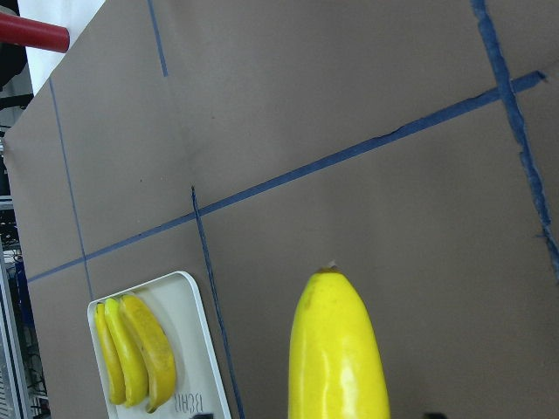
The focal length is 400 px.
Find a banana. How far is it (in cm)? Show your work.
Pixel: (336, 375)
Endpoints: (290, 343), (376, 343)
Apparent size = 376 - 290 = 86 px
Real size ≈ 3.6 cm
Distance from the camera = focal length * real size / apparent size = 400 * 3.6 / 86 = 16.7 cm
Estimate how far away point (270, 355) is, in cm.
49.3
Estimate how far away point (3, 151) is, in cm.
113.4
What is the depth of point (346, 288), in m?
0.18
